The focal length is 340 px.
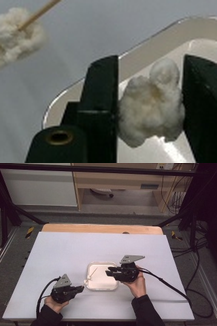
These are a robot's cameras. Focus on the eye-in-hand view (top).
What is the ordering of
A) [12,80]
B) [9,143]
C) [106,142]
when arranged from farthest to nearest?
1. [12,80]
2. [9,143]
3. [106,142]

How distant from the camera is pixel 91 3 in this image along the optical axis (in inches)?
12.34

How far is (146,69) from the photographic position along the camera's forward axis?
9.67 inches

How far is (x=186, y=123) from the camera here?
0.308 feet

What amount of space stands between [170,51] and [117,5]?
3.19 inches

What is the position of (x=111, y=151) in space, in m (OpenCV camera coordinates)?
(0.001, 0.016, 0.076)

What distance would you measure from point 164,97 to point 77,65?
0.609ft

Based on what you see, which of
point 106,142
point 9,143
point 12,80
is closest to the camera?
point 106,142

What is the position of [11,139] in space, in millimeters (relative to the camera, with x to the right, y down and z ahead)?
(-68, 40, 240)

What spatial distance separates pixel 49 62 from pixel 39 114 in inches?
1.97

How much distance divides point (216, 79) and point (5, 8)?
11.84 inches

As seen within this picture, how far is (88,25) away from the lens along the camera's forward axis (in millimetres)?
296

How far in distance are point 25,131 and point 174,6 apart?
15.8 centimetres

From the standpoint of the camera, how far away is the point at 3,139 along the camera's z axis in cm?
24.2

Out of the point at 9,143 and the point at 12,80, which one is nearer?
the point at 9,143

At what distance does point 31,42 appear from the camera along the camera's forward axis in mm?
160

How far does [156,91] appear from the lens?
89mm

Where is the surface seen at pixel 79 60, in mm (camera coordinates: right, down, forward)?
(-23, -17, 271)

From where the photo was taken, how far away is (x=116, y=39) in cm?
27.6

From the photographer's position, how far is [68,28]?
29.9cm

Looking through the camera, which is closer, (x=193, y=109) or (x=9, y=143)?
(x=193, y=109)
